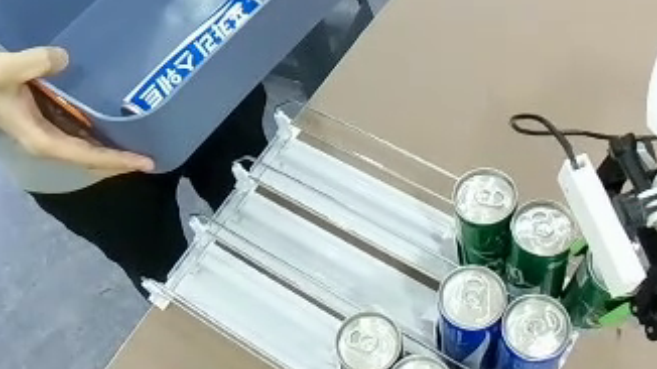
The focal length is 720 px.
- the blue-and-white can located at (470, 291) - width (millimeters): 46
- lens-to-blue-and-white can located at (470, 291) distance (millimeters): 532
